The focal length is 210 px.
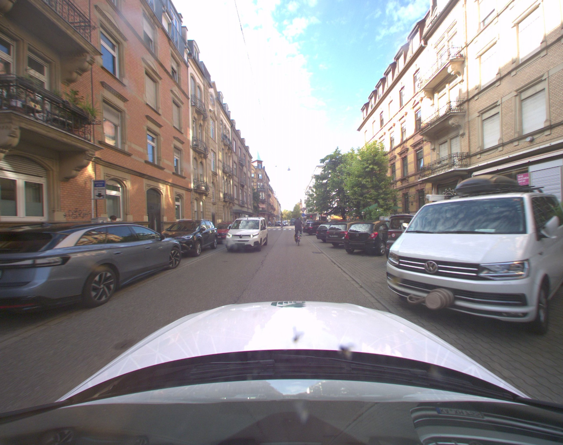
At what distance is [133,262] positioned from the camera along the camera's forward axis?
4.81 m

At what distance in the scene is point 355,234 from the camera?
910 centimetres

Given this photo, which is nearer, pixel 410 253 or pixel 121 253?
pixel 410 253

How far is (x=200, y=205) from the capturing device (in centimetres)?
1905

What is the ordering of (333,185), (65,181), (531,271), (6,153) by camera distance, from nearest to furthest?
(531,271) < (6,153) < (65,181) < (333,185)

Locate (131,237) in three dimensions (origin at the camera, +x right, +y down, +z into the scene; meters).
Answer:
(-3.69, 0.38, 5.04)

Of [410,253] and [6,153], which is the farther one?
[6,153]

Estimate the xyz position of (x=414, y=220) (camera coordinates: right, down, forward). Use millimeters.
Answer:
(2690, -9, 4392)

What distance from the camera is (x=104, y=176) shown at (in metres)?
9.21

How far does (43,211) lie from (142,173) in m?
4.88

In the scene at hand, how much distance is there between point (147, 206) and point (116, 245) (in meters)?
8.96

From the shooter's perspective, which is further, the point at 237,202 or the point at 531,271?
the point at 237,202

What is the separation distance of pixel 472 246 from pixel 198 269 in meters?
6.79

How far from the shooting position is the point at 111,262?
4.22 m

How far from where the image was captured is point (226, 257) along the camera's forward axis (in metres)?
9.21

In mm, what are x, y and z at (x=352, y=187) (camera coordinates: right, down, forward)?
(6955, -3426, 21871)

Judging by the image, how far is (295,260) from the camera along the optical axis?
8307 mm

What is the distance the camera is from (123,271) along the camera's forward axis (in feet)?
14.6

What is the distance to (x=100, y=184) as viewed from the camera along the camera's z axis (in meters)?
8.23

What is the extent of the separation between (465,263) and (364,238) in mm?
6024

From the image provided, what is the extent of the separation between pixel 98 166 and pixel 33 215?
297cm

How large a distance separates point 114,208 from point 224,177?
1696cm

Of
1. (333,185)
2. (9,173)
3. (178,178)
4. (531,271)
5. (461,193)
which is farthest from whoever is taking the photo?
(333,185)
